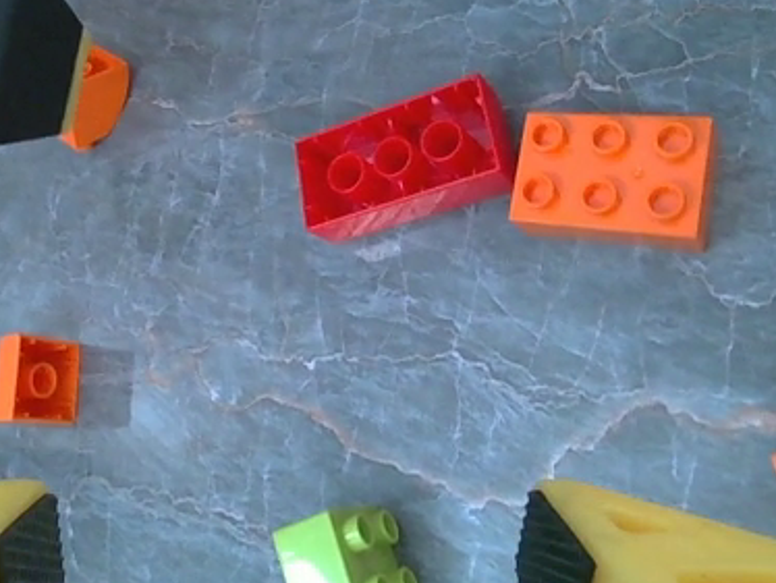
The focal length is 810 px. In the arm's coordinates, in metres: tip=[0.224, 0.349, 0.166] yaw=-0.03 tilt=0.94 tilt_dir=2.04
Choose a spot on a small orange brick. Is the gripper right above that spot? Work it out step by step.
Small orange brick: at (36, 384)
Going straight down, the gripper lands at: (598, 502)
Gap right in the picture ≈ -0.198 m
Gap up in the picture ≈ 0.041 m
Picture right, in the arm's axes = (cos(yaw), sin(yaw)) = (cos(-0.03), sin(-0.03)) = (1.000, -0.030)
Picture up, in the arm's axes = (-sin(yaw), cos(yaw)) = (0.030, 1.000)
Move = gap right · picture right + gap up · picture up = -0.198 · (1.000, -0.030) + 0.041 · (0.030, 1.000) = (-0.197, 0.047) m
New position = tip + move = (0.224, 0.349) + (-0.197, 0.047) = (0.027, 0.396) m
Length of the move = √((-0.197)² + 0.047²) = 0.203 m
Lined up (within 0.02 m)? 0.203 ≥ 0.02, so no
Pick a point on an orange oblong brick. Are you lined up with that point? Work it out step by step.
Orange oblong brick: at (602, 177)
Going straight down, the gripper lands at: (598, 502)
Gap right in the picture ≈ 0.016 m
Gap up in the picture ≈ 0.081 m
Picture right, in the arm's axes = (cos(yaw), sin(yaw)) = (cos(-0.03), sin(-0.03)) = (1.000, -0.030)
Picture up, in the arm's axes = (-sin(yaw), cos(yaw)) = (0.030, 1.000)
Move = gap right · picture right + gap up · picture up = 0.016 · (1.000, -0.030) + 0.081 · (0.030, 1.000) = (0.018, 0.081) m
New position = tip + move = (0.224, 0.349) + (0.018, 0.081) = (0.242, 0.430) m
Length of the move = √(0.018² + 0.081²) = 0.083 m
Lined up (within 0.02 m)? 0.083 ≥ 0.02, so no
